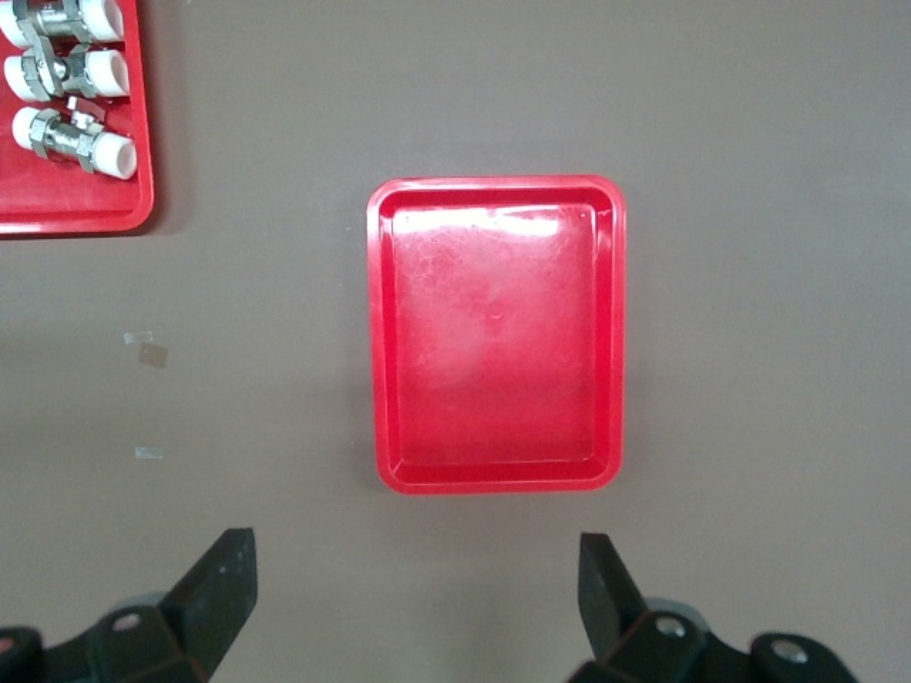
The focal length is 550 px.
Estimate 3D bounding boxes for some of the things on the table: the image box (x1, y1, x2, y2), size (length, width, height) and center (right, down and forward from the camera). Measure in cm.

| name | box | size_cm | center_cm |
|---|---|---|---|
| red plastic tray | [367, 176, 625, 494] | [32.8, 26.0, 3.1] | [4.4, -0.4, 59.0] |

